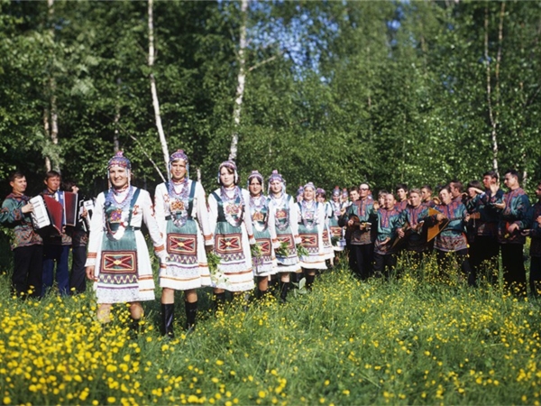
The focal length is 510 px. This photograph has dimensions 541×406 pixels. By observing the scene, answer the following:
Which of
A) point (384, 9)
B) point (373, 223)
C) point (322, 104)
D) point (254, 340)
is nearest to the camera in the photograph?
point (254, 340)

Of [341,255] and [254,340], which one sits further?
[341,255]

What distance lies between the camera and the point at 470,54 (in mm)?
21875

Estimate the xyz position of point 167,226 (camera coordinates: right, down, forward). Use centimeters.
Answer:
(-133, 31, 660)

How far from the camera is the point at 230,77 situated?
21547 millimetres

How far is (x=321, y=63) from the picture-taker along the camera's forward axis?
24.1 m

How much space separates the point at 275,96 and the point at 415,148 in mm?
6193

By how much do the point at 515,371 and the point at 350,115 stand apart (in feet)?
59.1

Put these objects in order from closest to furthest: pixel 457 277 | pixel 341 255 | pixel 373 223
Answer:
pixel 457 277, pixel 373 223, pixel 341 255

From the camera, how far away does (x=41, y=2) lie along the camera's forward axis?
20.2 metres

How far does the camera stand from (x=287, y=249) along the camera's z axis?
361 inches

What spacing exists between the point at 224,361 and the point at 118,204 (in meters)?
2.18

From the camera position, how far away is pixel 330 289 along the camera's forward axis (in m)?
8.70

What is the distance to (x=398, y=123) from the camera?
940 inches

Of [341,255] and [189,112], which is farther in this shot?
[189,112]

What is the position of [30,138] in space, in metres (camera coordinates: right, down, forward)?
(-7.86, -2.11, 16.77)

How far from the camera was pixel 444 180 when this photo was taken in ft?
65.2

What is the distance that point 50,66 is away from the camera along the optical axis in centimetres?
1931

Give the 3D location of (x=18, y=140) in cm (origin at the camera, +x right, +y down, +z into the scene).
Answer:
(-759, -189, 1544)

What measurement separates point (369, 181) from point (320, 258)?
14.6m

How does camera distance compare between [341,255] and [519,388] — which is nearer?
[519,388]

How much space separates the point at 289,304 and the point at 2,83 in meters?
11.5

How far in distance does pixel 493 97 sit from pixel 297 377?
19162 mm
